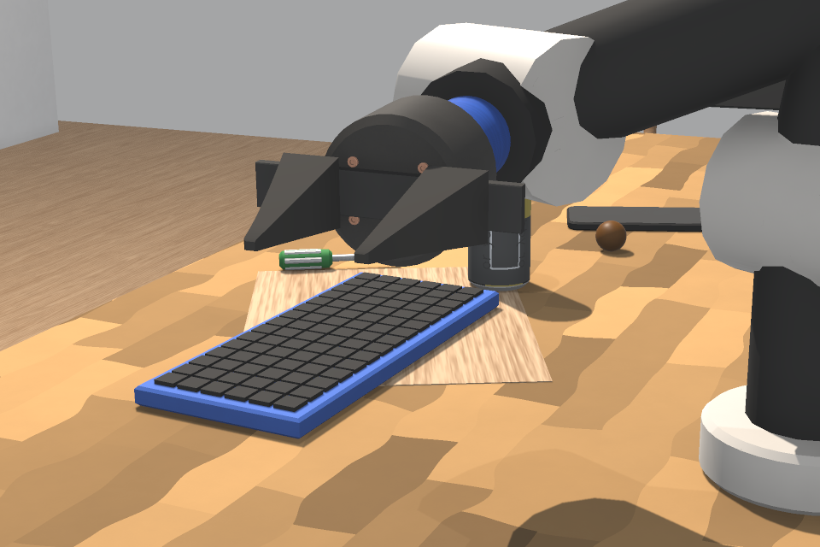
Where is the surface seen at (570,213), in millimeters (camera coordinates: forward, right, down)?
(1370, 162, -61)

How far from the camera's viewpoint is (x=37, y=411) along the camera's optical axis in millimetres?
899

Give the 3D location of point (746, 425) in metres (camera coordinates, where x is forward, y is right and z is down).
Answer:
(0.775, 0.192, 0.087)

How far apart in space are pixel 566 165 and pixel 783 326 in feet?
0.487

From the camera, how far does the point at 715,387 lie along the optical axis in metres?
0.927

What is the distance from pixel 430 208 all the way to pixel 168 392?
1.277 feet

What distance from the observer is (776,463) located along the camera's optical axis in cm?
73.7

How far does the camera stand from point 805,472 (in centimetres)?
73.2

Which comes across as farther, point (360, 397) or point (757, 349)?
point (360, 397)

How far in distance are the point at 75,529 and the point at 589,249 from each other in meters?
0.656

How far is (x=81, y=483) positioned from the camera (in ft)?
2.597

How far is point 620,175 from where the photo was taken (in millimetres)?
1574

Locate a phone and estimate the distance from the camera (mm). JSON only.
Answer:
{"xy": [635, 218], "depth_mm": 1346}

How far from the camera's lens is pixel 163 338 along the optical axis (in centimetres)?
103.7

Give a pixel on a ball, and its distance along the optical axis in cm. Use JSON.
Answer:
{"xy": [611, 236], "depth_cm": 124.4}

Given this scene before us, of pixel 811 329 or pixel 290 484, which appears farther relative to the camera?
pixel 290 484

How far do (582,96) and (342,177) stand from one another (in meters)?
0.182

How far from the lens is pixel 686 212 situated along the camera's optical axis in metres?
1.368

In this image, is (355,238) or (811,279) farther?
(811,279)
